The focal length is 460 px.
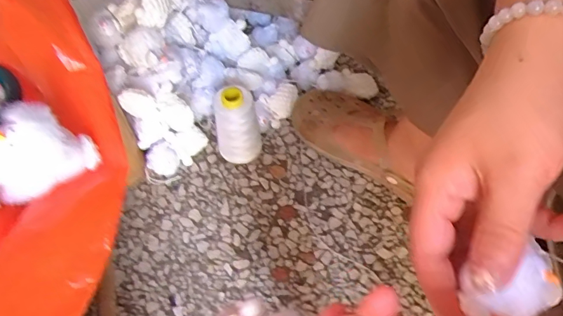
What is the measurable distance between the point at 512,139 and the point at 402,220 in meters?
0.389

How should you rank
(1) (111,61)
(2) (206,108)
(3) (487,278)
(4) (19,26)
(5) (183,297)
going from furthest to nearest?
(2) (206,108), (1) (111,61), (5) (183,297), (4) (19,26), (3) (487,278)

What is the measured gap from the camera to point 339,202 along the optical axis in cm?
58.1

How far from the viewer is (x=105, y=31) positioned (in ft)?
1.785

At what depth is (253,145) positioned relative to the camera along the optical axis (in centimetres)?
58.8

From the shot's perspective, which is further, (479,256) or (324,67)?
(324,67)

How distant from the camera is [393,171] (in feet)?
1.777

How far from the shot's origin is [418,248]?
0.720 feet

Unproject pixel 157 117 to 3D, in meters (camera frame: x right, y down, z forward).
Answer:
(-0.150, -0.049, 0.559)

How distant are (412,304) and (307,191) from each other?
0.181 m

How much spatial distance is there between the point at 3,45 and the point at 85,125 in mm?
63

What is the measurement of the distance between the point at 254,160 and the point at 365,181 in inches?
5.79

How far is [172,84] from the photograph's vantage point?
55.7cm

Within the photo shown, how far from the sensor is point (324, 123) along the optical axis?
1.934 ft

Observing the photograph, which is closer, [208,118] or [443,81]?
[443,81]

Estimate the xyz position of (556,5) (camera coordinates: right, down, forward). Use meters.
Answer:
(0.117, -0.065, 0.195)

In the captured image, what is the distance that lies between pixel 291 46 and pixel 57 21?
0.461 m

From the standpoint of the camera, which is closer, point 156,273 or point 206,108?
point 156,273

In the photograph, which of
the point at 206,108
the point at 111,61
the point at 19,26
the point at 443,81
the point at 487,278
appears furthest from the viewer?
the point at 206,108

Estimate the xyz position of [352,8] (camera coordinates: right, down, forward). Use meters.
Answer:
(0.071, -0.150, 0.461)

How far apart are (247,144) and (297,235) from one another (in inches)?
5.06

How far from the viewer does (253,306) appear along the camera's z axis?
0.847 feet

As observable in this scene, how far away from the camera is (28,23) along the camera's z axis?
234 mm
